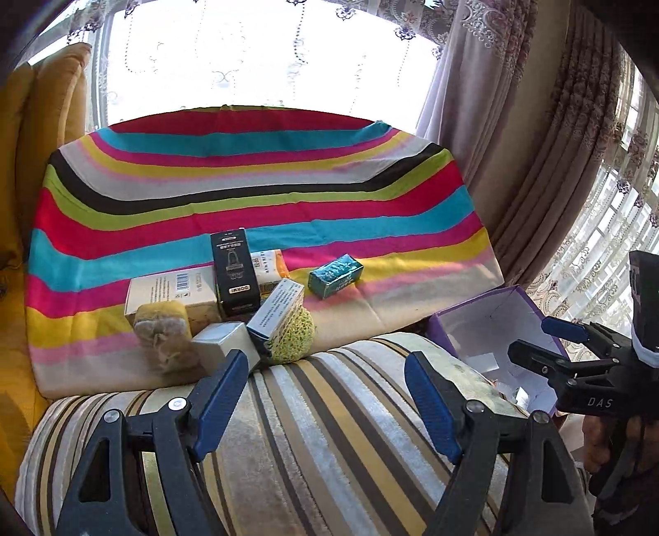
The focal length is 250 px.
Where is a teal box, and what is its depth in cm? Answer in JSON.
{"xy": [336, 275], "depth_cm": 30.3}
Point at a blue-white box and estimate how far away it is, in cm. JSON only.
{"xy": [276, 313], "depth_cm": 22.4}
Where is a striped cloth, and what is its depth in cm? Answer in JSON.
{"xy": [255, 173], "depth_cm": 52.8}
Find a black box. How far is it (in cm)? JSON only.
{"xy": [235, 272], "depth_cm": 23.3}
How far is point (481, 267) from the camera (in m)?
0.451
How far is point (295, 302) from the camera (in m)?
0.245
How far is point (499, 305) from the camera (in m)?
0.479
